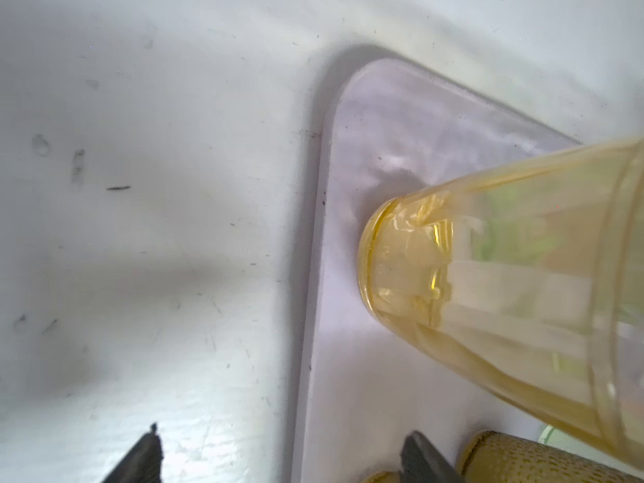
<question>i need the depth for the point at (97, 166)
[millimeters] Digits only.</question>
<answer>100</answer>
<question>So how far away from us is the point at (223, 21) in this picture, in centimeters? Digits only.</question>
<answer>12.0</answer>
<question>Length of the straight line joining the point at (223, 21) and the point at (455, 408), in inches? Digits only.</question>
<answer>8.2</answer>
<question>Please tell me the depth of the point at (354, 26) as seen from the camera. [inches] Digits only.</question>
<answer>6.0</answer>
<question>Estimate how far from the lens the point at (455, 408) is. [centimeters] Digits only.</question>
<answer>20.6</answer>
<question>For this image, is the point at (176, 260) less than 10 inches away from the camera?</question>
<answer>Yep</answer>
